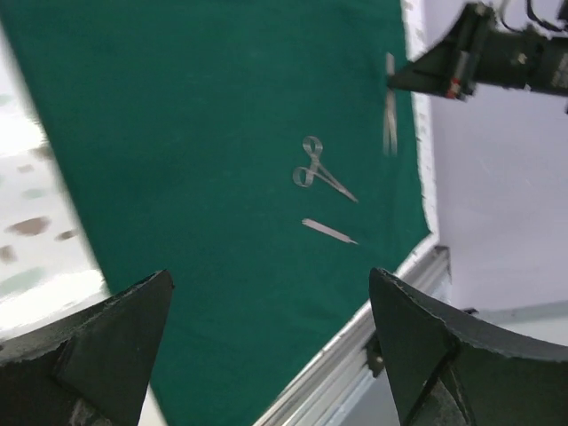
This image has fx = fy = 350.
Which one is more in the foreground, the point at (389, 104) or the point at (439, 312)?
The point at (439, 312) is in front.
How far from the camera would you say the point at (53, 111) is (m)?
Estimated at 0.24 m.
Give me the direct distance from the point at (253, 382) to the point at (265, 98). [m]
That's roughly 0.32 m.
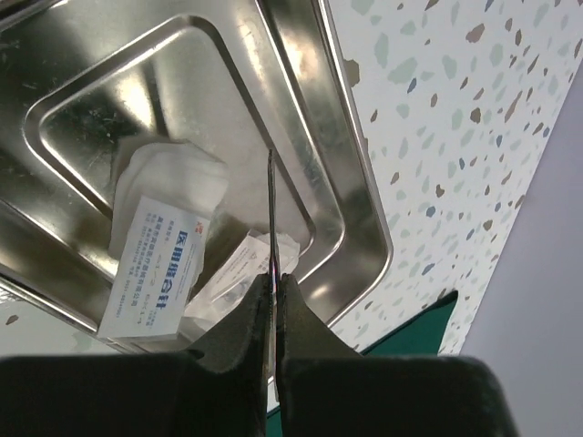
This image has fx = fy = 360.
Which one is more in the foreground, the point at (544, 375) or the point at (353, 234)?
The point at (353, 234) is in front.
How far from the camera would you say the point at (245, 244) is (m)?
Estimated at 0.22 m.
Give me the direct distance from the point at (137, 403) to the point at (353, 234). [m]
That's roughly 0.26 m.
